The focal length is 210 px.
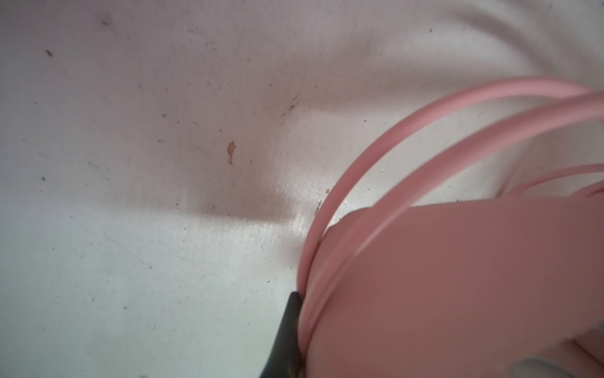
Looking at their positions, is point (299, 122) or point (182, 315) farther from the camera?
point (182, 315)

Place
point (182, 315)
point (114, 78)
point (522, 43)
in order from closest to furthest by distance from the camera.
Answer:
point (114, 78), point (522, 43), point (182, 315)

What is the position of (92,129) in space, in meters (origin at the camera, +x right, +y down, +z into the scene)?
(-0.092, -0.023, 0.092)

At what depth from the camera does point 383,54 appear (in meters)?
0.101

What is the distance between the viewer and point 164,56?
8.8 centimetres

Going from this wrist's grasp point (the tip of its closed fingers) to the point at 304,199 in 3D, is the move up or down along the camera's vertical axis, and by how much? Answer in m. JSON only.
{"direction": "up", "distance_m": 0.043}

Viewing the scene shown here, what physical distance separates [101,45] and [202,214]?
0.077 metres

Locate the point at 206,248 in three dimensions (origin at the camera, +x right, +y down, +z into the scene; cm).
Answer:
(-5.6, 3.4, 12.2)

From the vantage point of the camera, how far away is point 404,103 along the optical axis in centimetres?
11.0

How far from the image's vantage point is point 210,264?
0.126 meters

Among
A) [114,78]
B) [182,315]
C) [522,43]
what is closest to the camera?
[114,78]

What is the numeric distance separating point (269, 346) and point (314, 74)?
0.583ft

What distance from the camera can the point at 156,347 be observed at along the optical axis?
0.142 m

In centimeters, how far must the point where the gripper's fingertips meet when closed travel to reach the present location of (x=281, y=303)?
6.1

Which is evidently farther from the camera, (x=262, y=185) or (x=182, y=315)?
(x=182, y=315)

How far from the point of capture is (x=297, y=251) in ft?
0.442

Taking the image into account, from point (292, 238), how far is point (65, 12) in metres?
0.132

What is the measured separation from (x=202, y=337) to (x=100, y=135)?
131 millimetres

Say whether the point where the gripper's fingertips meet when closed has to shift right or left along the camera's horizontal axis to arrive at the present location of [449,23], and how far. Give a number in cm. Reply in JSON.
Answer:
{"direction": "right", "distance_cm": 7.0}

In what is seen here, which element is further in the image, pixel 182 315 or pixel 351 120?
pixel 182 315

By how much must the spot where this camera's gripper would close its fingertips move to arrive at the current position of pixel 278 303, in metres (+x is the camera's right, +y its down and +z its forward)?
(-0.017, 0.026, 0.053)

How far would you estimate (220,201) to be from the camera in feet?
0.373

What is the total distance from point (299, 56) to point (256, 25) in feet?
0.070

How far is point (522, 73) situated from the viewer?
0.379ft

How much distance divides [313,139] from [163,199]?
8.2cm

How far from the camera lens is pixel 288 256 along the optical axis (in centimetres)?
13.5

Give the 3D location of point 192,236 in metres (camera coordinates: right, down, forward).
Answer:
(-0.062, 0.026, 0.118)
